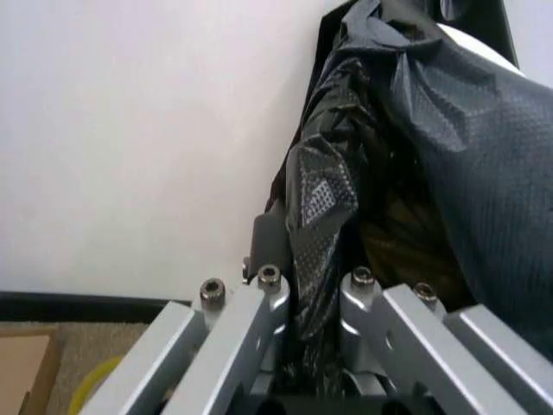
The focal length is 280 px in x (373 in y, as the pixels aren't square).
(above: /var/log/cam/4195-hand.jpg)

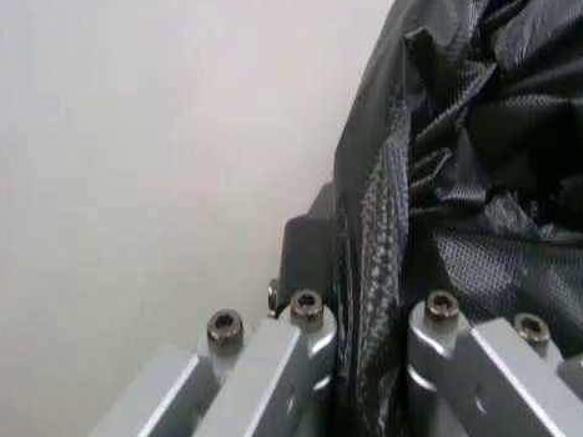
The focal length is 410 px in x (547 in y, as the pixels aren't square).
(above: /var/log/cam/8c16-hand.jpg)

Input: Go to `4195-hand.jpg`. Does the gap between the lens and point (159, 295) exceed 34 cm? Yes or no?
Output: yes
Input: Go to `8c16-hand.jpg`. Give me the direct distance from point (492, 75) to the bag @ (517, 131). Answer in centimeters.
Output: 2.6 cm
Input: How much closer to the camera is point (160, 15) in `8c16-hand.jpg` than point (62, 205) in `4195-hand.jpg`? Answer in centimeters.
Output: 6.3 cm
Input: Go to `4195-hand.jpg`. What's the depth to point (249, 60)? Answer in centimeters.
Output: 36.0 cm
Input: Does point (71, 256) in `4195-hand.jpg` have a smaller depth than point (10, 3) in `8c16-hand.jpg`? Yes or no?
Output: no
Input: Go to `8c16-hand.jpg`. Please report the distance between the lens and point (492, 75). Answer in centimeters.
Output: 13.6 cm
